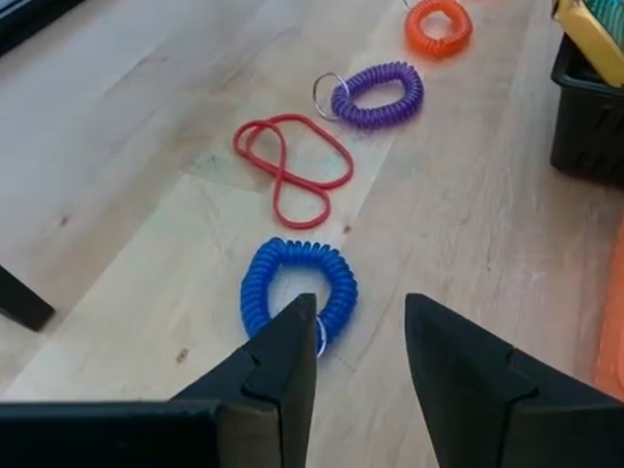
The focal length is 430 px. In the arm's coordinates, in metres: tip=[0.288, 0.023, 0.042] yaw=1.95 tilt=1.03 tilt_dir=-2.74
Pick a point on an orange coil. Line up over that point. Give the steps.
Orange coil: pixel (441, 27)
Going straight down, the gripper lands at: (355, 381)
Gap right in the picture ≈ 0.067 m
Gap up in the picture ≈ 0.225 m
Picture right, in the arm's axes = (cos(yaw), sin(yaw)) = (cos(1.95), sin(1.95)) = (-0.370, 0.929)
Picture up, in the arm's axes = (-sin(yaw), cos(yaw)) = (-0.929, -0.370)
Move = gap right × picture right + gap up × picture up = 0.067 × (-0.370, 0.929) + 0.225 × (-0.929, -0.370) = (-0.234, -0.021) m
Target = tip + move = (0.288, 0.023) + (-0.234, -0.021) = (0.054, 0.002) m
Length of the move = √((-0.234)² + (-0.021)²) = 0.235 m
Already lined up (within 0.02 m)? 0.235 ≥ 0.02, so no
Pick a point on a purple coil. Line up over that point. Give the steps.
Purple coil: pixel (375, 92)
Going straight down, the gripper lands at: (355, 381)
Gap right in the picture ≈ 0.019 m
Gap up in the picture ≈ 0.162 m
Picture right, in the arm's axes = (cos(yaw), sin(yaw)) = (cos(1.95), sin(1.95)) = (-0.370, 0.929)
Picture up, in the arm's axes = (-sin(yaw), cos(yaw)) = (-0.929, -0.370)
Move = gap right × picture right + gap up × picture up = 0.019 × (-0.370, 0.929) + 0.162 × (-0.929, -0.370) = (-0.158, -0.042) m
Target = tip + move = (0.288, 0.023) + (-0.158, -0.042) = (0.130, -0.019) m
Length of the move = √((-0.158)² + (-0.042)²) = 0.163 m
Already lined up (within 0.02 m)? 0.163 ≥ 0.02, so no
